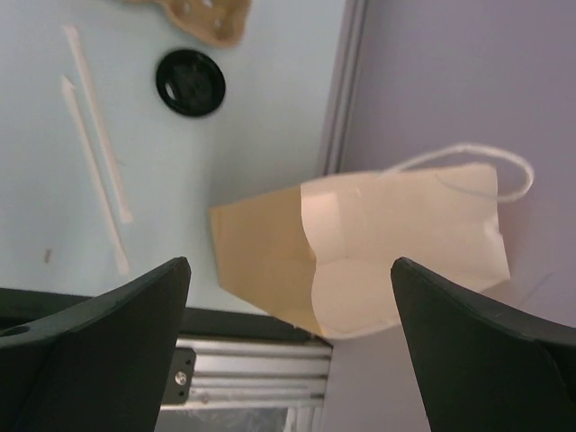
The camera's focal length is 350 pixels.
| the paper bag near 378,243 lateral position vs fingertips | Right 6.8 cm |
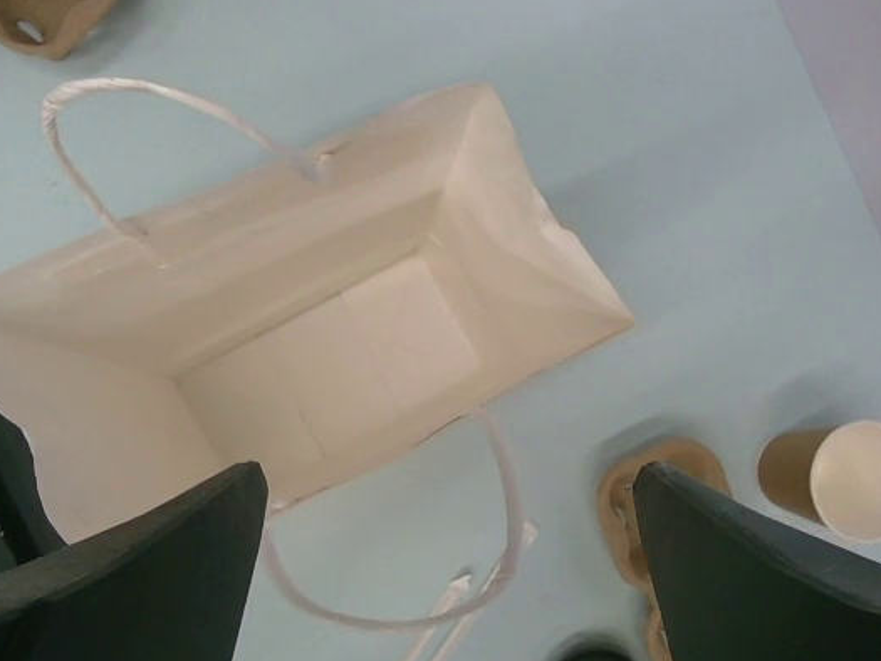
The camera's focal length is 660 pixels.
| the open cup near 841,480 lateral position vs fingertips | Right 28.4 cm |
